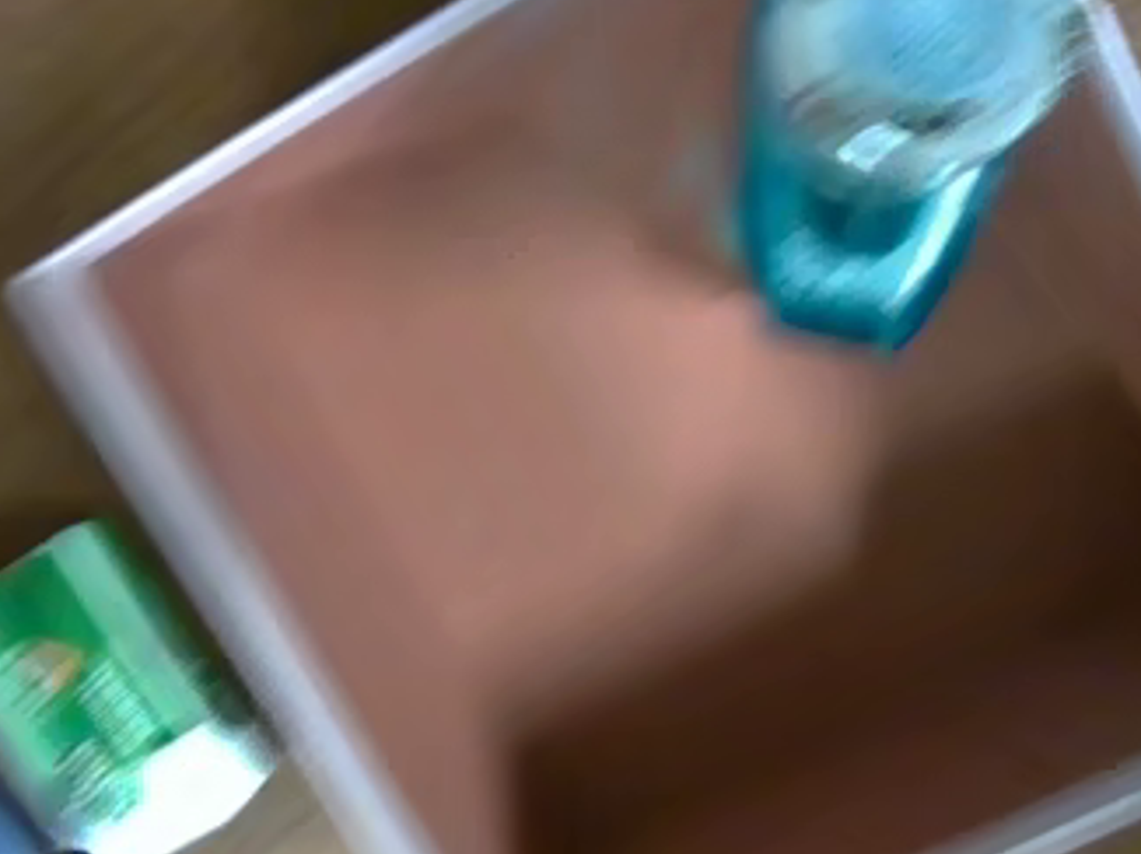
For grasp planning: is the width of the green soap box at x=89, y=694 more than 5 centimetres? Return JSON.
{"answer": true}
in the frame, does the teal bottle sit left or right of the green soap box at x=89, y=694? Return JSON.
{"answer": "right"}
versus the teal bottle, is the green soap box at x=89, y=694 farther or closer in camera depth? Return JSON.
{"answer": "farther"}
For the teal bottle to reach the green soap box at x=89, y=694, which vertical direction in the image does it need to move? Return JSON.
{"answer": "down"}
